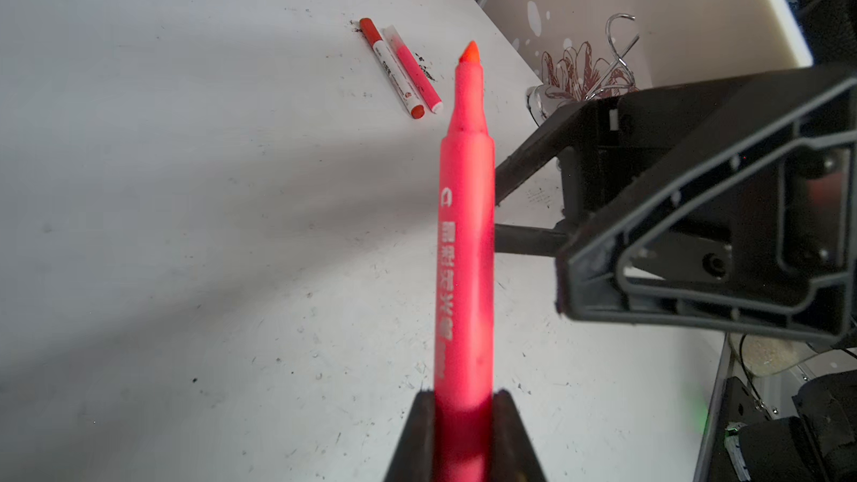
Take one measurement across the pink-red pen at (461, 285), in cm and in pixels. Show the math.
Real span ~ 1.4 cm
Opposite edges: (436, 285), (493, 286)
Span in pixels = sqrt((493 - 436)**2 + (286 - 285)**2) = 57 px
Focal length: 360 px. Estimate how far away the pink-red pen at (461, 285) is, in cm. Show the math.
Distance = focal length * real span / span in pixels = 360 * 1.4 / 57 = 8.8 cm
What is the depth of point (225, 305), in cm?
21.3
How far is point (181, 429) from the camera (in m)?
0.175
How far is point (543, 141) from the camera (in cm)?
14.1
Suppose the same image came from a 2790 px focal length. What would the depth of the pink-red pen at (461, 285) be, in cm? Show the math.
Distance = focal length * real span / span in pixels = 2790 * 1.4 / 57 = 68.5 cm
